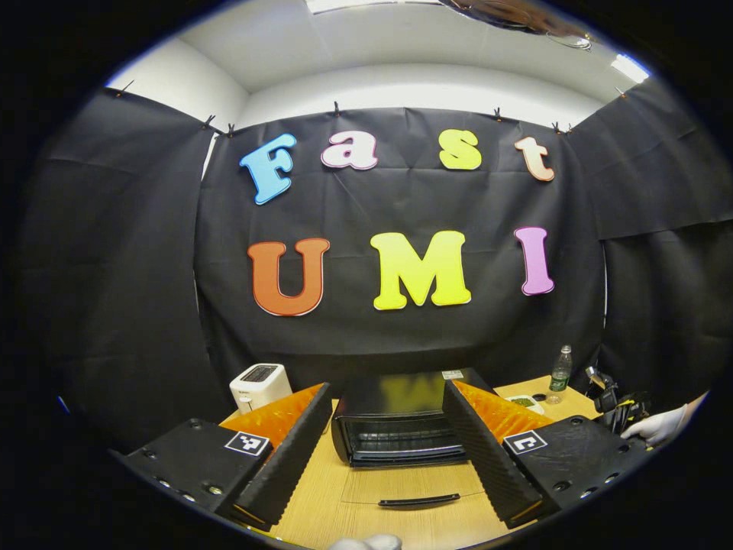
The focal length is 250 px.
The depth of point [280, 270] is 32 inches.
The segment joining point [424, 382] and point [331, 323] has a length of 16 inches.
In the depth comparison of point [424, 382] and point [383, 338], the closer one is point [424, 382].
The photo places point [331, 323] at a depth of 31 inches.
